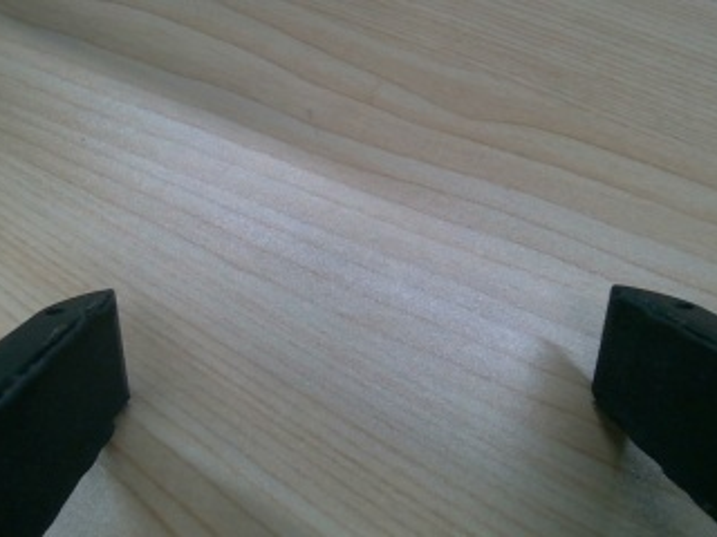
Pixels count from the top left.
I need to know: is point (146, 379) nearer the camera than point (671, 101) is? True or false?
true

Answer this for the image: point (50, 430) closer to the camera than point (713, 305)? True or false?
true

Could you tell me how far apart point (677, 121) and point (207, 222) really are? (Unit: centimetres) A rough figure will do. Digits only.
13

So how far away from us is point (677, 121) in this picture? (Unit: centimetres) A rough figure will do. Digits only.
14

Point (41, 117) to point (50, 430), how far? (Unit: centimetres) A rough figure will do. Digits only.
10

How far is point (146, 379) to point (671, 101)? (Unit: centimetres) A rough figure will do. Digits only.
15

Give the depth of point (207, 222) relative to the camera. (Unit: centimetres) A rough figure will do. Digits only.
11

